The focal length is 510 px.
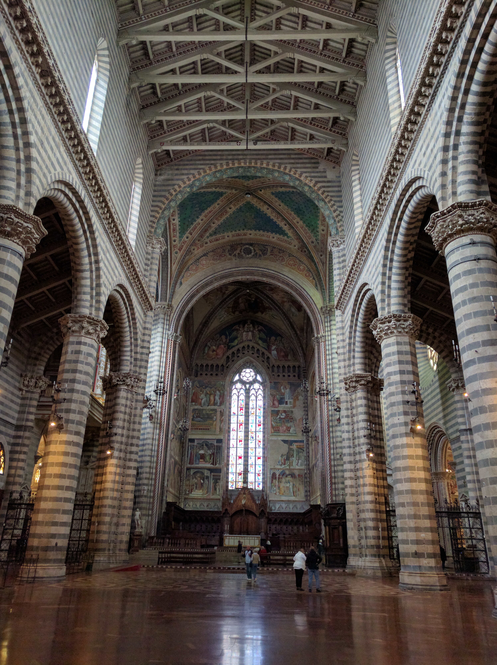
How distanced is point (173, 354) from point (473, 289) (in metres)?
22.5

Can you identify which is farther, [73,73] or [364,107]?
[364,107]

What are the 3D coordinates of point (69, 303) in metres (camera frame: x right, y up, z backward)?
(-7.34, 1.19, -20.97)

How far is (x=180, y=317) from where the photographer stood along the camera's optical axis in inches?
1209

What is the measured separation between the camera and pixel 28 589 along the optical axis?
35.2ft

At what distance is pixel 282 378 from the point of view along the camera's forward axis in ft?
131

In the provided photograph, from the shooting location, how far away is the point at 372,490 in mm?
17734

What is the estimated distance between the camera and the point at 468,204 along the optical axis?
33.5 feet

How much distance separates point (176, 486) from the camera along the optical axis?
34.2m

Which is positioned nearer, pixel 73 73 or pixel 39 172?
pixel 39 172

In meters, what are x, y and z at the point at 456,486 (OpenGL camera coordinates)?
(11.04, -8.16, -27.19)

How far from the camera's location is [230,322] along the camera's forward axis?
40500 millimetres

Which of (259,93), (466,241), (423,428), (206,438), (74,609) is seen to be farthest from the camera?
(206,438)

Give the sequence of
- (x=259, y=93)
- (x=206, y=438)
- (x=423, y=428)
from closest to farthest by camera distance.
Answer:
(x=423, y=428) → (x=259, y=93) → (x=206, y=438)

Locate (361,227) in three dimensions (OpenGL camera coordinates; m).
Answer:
(3.85, 3.56, -17.34)

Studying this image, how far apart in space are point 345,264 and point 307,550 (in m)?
15.6

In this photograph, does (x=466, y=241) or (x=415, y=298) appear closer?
(x=466, y=241)

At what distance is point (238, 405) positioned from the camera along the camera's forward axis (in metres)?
39.6

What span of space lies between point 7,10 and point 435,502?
17.8 m

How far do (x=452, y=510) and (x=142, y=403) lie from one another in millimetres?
13305

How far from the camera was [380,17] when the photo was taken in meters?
16.8

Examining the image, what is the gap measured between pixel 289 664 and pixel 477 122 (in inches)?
412

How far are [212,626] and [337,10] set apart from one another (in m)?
18.4
